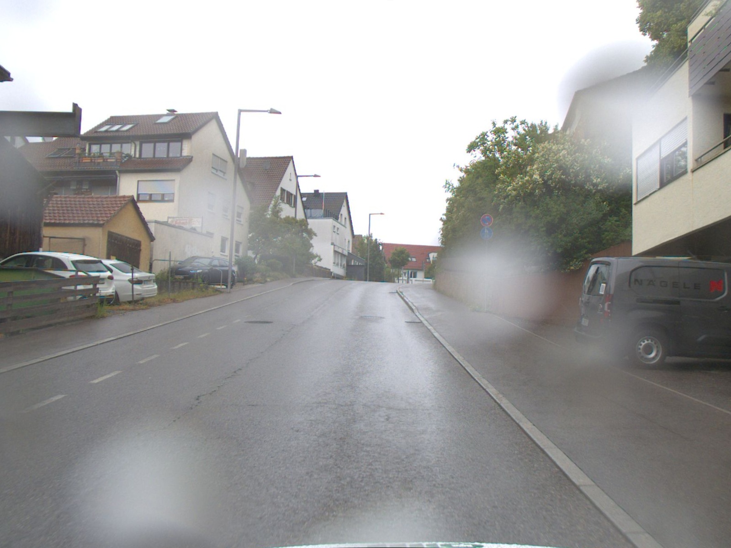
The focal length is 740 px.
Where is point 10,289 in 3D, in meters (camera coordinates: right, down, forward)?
(-7.68, 0.32, 16.20)

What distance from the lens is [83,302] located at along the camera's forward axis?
693 inches

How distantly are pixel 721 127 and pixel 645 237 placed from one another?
13.7 feet

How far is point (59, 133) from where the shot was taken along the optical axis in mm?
18711

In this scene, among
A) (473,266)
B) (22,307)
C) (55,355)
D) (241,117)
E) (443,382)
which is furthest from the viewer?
(241,117)

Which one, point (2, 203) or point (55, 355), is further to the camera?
point (2, 203)

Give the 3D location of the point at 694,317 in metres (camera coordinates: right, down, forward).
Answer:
(5.52, 0.69, 12.24)

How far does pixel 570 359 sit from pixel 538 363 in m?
1.19

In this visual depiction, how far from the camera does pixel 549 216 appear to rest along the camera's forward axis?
24148 mm

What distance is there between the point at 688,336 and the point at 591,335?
5.19 feet

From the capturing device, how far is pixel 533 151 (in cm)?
2696

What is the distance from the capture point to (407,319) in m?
21.9

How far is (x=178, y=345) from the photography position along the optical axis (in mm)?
13809

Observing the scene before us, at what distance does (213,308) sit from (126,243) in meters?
9.77

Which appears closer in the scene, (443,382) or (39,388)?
(39,388)

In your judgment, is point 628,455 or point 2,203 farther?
point 2,203

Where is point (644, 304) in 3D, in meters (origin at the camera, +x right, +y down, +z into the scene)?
(4.68, 0.49, 12.25)

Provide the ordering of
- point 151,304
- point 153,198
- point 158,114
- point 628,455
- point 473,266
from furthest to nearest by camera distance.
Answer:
point 158,114 > point 153,198 > point 473,266 > point 151,304 > point 628,455

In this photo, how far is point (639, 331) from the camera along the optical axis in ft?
40.1

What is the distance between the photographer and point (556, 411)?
7.79m

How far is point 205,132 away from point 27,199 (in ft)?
87.0

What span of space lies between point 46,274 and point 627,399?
13.7m

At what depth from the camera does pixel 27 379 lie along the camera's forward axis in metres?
9.32
